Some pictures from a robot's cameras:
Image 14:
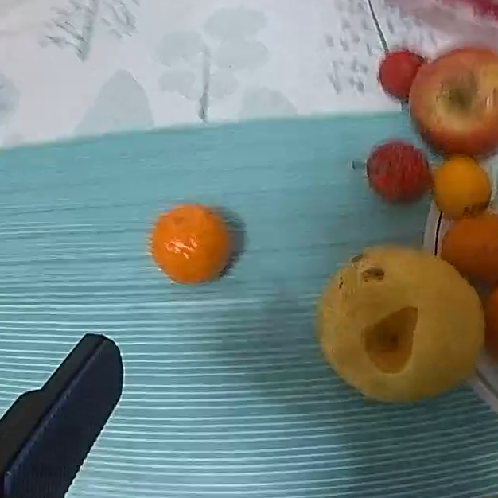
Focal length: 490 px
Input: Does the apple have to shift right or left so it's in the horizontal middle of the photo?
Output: Left
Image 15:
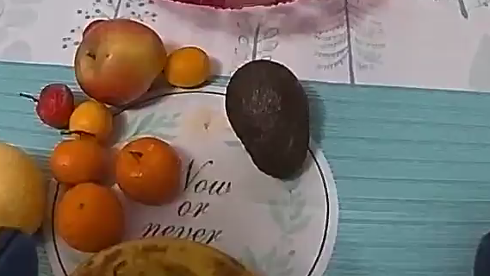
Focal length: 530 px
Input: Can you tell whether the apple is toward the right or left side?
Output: Left
